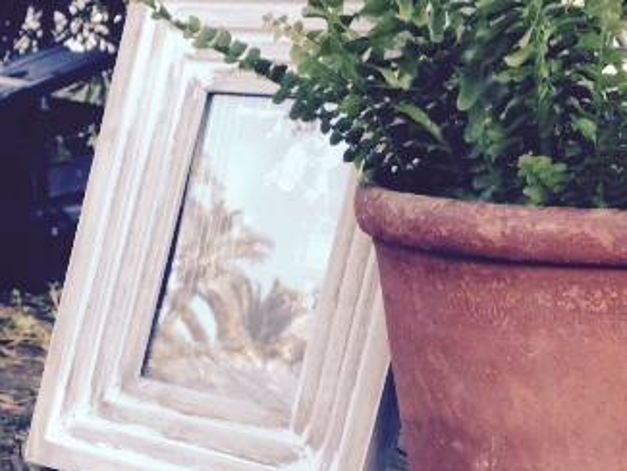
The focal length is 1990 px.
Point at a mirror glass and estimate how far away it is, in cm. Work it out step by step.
Location: (247, 257)
Endpoints: (224, 396), (274, 103)
Span in pixels = sqrt((274 - 224)^2 + (396 - 103)^2) = 297 px
Real span: about 18.1 cm
Depth = focal length * real span / span in pixels = 1990 * 18.1 / 297 = 121.3 cm
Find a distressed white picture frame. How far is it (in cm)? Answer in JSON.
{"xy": [130, 278], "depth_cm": 123.8}
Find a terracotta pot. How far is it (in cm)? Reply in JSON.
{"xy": [585, 408], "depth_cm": 95.2}
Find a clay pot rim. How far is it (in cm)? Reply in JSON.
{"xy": [579, 232], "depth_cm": 93.0}
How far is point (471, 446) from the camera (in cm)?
98.0
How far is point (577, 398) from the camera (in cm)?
95.1
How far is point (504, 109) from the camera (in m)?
0.954
